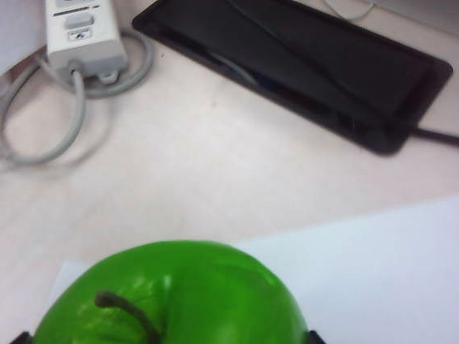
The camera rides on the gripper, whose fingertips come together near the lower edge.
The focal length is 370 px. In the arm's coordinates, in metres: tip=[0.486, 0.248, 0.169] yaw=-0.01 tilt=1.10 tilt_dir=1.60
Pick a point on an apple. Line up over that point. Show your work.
Apple: at (165, 322)
Where the gripper would land: (169, 337)
Offset right in the picture ≈ 0.000 m
Offset up in the picture ≈ 0.002 m
Picture right, in the arm's axes = (cos(yaw), sin(yaw)) = (cos(-0.01), sin(-0.01)) = (1.000, -0.010)
Picture up, in the arm's axes = (-sin(yaw), cos(yaw)) = (0.010, 1.000)
Move = offset right × picture right + offset up × picture up = 0.000 × (1.000, -0.010) + 0.002 × (0.010, 1.000) = (0.000, 0.002) m
Target = tip + move = (0.486, 0.248) + (0.000, 0.002) = (0.486, 0.250) m
Distance to move = √(0.000² + 0.002²) = 0.002 m
Already lined up (within 0.02 m)? 0.002 < 0.02, so yes
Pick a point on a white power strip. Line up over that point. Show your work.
White power strip: at (84, 31)
Where the gripper would land: (169, 337)
Offset right in the picture ≈ -0.095 m
Offset up in the picture ≈ 0.236 m
Picture right, in the arm's axes = (cos(yaw), sin(yaw)) = (cos(-0.01), sin(-0.01)) = (1.000, -0.010)
Picture up, in the arm's axes = (-sin(yaw), cos(yaw)) = (0.010, 1.000)
Move = offset right × picture right + offset up × picture up = -0.095 × (1.000, -0.010) + 0.236 × (0.010, 1.000) = (-0.093, 0.237) m
Target = tip + move = (0.486, 0.248) + (-0.093, 0.237) = (0.393, 0.485) m
Distance to move = √((-0.093)² + 0.237²) = 0.255 m
Already lined up (within 0.02 m)? 0.255 ≥ 0.02, so no
